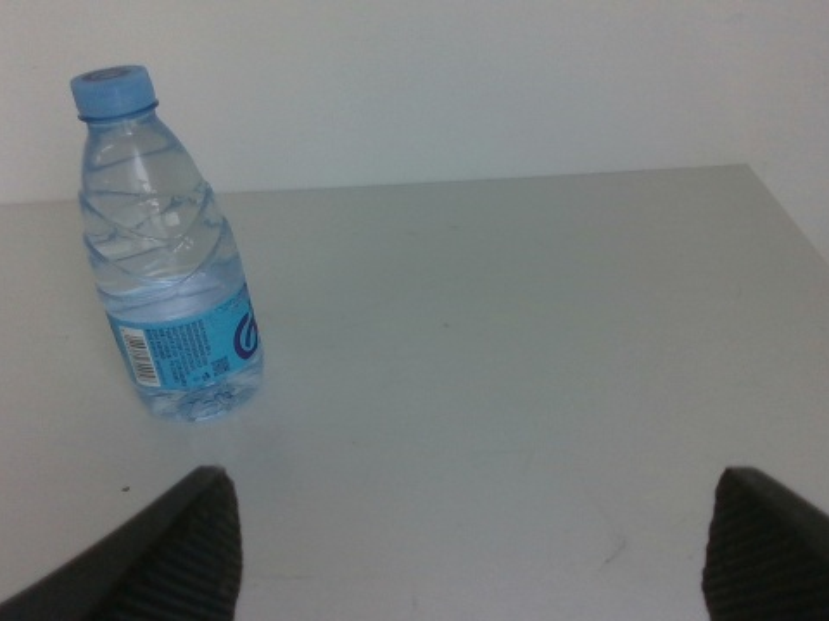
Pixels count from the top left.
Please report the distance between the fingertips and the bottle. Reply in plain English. Measured from the fingertips, the bottle is 25.9 centimeters away.
